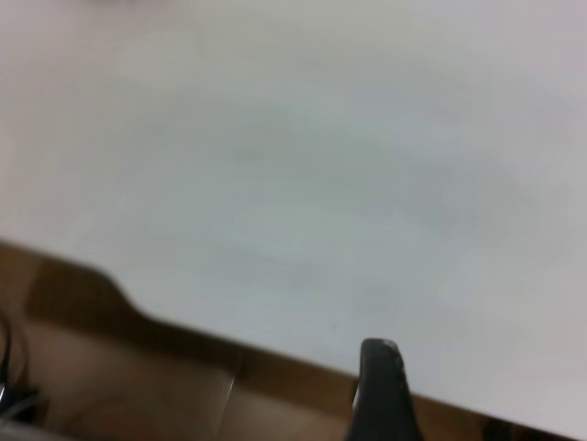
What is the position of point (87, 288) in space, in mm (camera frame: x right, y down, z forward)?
(-302, 94, 845)

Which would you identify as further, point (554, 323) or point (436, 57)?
point (436, 57)

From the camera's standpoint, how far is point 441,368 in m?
0.436

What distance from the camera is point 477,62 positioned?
0.514 m

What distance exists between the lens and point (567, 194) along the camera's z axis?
1.566ft

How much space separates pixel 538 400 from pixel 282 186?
0.262 metres

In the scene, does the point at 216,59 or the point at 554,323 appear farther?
the point at 216,59

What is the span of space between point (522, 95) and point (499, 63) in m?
0.036

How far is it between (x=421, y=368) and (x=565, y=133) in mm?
244

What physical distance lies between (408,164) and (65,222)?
11.68 inches

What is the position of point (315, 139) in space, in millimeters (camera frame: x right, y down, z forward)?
(24, -76, 494)

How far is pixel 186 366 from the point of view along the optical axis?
0.819m

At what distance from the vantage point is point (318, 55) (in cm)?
51.8

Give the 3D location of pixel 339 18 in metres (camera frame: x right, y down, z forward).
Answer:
(0.048, -0.194, 0.529)

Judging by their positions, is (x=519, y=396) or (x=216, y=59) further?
(x=216, y=59)

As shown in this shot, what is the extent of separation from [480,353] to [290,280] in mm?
159

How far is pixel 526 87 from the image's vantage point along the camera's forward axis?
50.6 centimetres

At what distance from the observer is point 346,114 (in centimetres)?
50.1

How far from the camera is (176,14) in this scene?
0.532 meters

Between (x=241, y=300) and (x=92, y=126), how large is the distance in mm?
208

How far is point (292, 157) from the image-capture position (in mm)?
489
